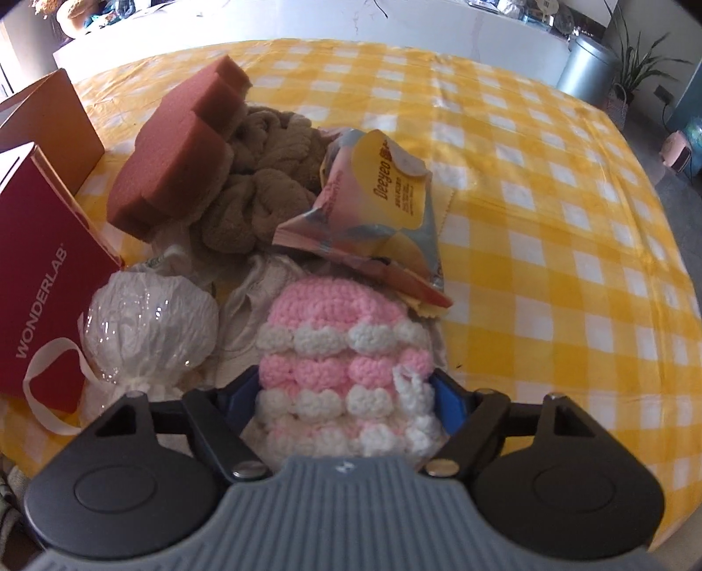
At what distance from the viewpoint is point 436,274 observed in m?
0.156

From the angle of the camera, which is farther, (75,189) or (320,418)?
(75,189)

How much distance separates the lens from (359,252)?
14.5cm

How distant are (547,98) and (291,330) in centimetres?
46.2

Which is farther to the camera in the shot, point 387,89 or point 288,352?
point 387,89

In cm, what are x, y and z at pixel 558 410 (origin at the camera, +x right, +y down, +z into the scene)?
(6.0, 3.3, 7.5)

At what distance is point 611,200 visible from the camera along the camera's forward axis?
24.5 cm

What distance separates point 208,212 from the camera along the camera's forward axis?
155mm

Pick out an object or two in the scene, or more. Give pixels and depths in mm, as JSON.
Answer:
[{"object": "bench", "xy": [549, 229], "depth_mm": 221}]

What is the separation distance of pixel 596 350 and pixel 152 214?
0.280 metres

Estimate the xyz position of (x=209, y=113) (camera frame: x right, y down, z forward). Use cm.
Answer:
(-7.2, -9.6, 14.3)

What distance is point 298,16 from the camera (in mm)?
1108

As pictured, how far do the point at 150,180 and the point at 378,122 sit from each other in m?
0.209

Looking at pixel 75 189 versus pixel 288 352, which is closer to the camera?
pixel 288 352

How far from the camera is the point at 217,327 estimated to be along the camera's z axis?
15.7 centimetres

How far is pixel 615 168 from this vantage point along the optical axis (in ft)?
0.892

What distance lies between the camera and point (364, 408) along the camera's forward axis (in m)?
0.108

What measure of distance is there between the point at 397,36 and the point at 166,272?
62.46 inches
